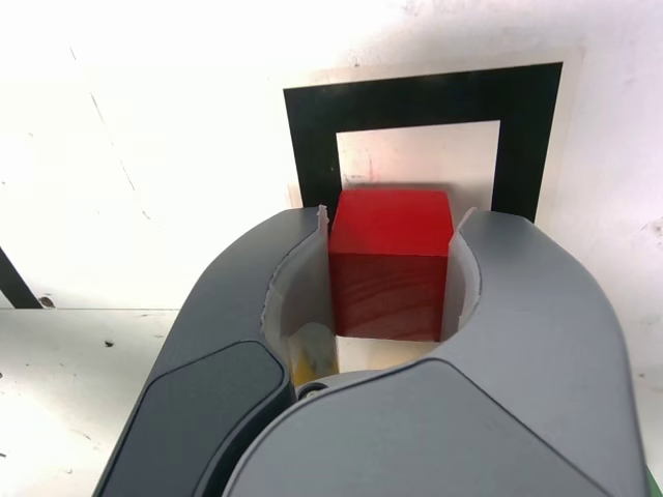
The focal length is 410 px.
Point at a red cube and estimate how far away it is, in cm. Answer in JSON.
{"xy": [393, 271], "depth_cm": 12.2}
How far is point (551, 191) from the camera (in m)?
0.161
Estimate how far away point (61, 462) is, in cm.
35.3
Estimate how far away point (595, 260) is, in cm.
17.5
